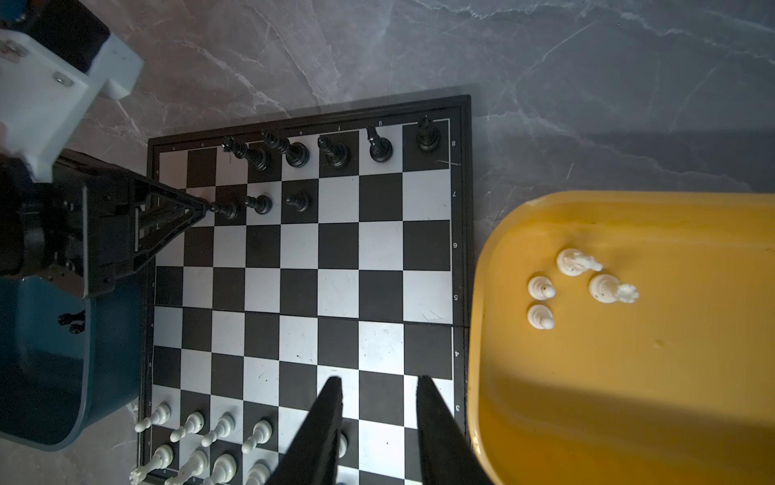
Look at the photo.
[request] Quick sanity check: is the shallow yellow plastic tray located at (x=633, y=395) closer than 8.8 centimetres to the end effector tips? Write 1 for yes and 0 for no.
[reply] 0
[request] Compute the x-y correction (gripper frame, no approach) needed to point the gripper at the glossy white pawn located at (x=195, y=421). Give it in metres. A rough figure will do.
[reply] To line the gripper up with the glossy white pawn located at (x=195, y=421) in its own frame, it should move 0.16 metres left and 0.16 metres down.
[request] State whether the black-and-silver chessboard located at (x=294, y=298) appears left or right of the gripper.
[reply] It's left for the black-and-silver chessboard located at (x=294, y=298).
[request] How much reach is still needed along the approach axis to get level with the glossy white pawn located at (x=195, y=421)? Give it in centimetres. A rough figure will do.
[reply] 9 centimetres along the approach axis.
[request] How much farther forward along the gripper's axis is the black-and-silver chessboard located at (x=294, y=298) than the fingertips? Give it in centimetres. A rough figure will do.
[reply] 12 centimetres more.
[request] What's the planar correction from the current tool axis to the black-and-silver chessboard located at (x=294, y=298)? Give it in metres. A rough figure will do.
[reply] Move the gripper 0.07 metres left and 0.06 metres down.
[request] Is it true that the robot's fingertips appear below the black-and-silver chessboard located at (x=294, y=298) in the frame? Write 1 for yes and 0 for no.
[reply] 1.
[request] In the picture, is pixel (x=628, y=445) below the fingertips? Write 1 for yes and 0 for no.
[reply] 1.
